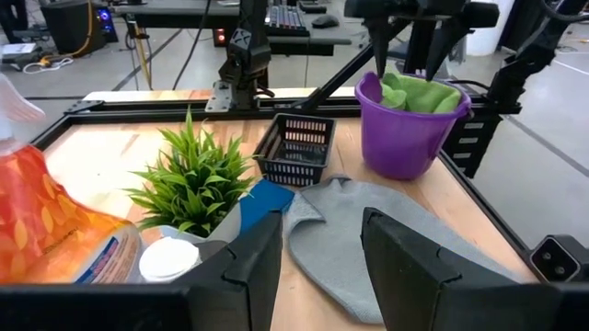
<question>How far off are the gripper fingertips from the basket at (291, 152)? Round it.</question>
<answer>approximately 17 in</answer>
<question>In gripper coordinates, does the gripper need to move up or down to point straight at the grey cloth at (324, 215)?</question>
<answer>down</answer>
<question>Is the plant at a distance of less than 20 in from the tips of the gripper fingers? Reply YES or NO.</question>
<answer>YES</answer>
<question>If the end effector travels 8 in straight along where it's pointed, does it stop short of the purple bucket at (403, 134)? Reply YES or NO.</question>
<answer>YES</answer>
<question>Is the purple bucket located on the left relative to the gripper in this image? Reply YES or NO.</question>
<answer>NO</answer>
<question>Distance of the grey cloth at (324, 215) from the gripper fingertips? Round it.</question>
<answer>approximately 12 in</answer>
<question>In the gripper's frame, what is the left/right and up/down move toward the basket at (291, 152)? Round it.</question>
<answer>1 in to the left and 4 in down</answer>
